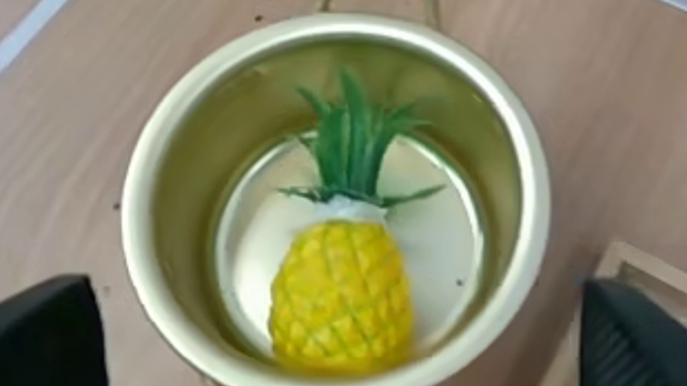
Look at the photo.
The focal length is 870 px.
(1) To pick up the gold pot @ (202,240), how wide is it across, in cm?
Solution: ~16.2 cm
